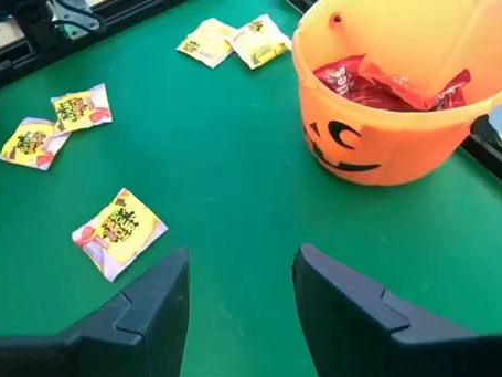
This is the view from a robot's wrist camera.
What's the actual width across the yellow candy packet @ [120, 232]?
A: 3.8 centimeters
B: 8.1 centimeters
B
Measure the yellow Sour Patch packet @ [206, 45] to the yellow candy packet @ [120, 232], straight line.
A: 61.2 centimeters
B: 31.0 centimeters
C: 120.5 centimeters
B
